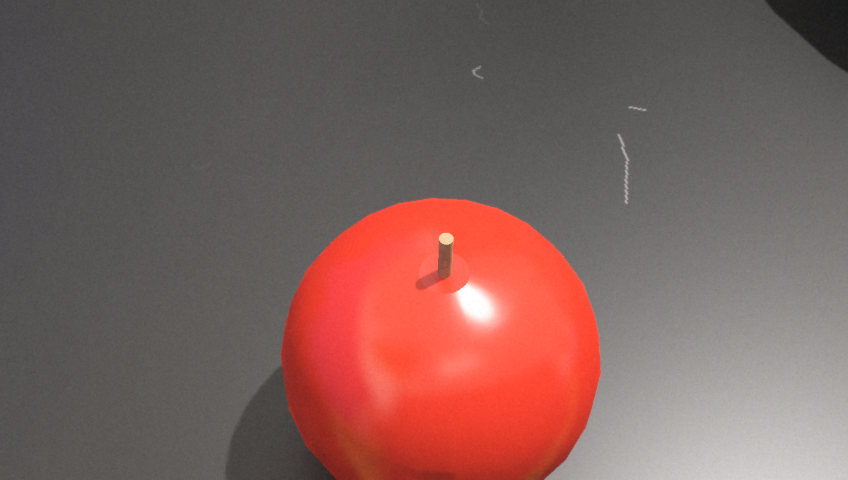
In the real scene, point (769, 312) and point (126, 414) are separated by 155 mm, point to point.
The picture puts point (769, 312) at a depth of 246 mm.
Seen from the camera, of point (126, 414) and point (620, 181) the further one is point (620, 181).
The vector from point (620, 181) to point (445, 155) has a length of 48 mm.
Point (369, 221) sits 196 mm from the camera.
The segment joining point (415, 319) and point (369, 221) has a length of 29 mm.
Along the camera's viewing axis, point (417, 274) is 179 mm out.
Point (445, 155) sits 275 mm from the camera.
